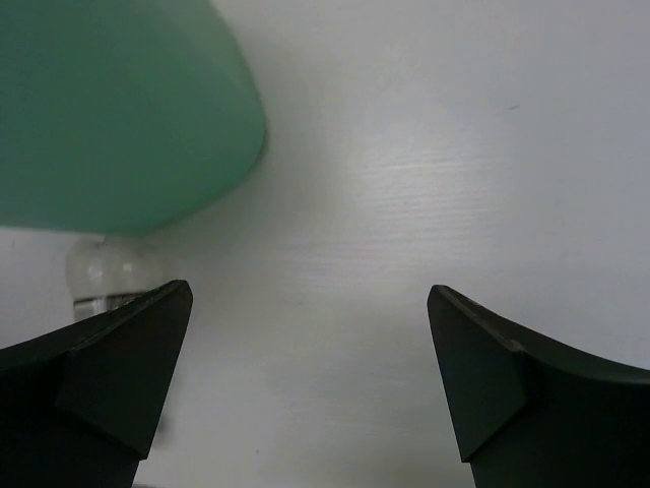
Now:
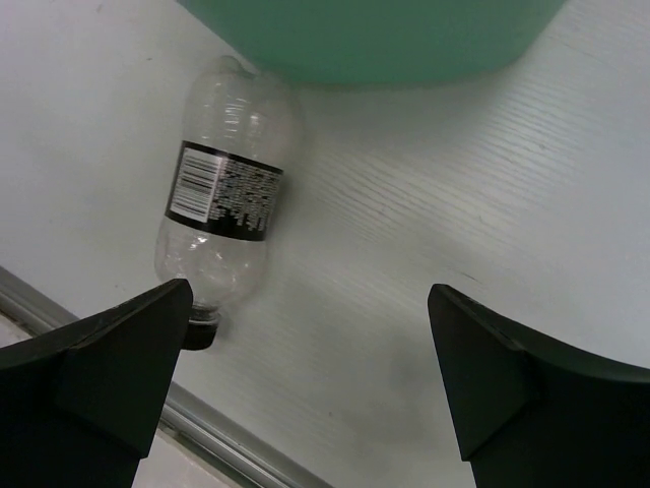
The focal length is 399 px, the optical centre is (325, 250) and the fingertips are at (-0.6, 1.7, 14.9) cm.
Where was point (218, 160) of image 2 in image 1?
[98, 302]
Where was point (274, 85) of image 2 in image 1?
[121, 242]
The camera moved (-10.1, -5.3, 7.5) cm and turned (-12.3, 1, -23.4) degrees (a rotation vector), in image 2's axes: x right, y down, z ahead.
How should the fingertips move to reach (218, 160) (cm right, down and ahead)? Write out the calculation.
Same point in image 1: (98, 302)
Lens distortion: small
Corrected for the turn = (98, 302) rotated by (12.3, -1, 23.4) degrees = (100, 120)
Disparity in x = 100 - 218 = -118 px
Pixels from centre = 100 - 325 = -225 px
Depth = (focal length * move right - pixels from centre * move ahead) / disparity = (399 * (-10.1) - (-225) * 7.5) / (-118) = (-4029.9 - (-1687.5)) / (-118) = -2342.4 / (-118) = 19.9 cm
Right of the camera = (x - centre x) * depth / focal length = (218 - 325) * 19.9 / 399 = -5.3 cm
Down from the camera = (y - centre y) * depth / focal length = (160 - 250) * 19.9 / 399 = -4.5 cm
From the fingertips = (right, down, depth) - fingertips = (-5.3, -4.5, 19.9) - (-0.6, 1.7, 14.9) = (-4.7, -6.2, 5.0) cm
If I closed now, would that point be between the fingertips? no
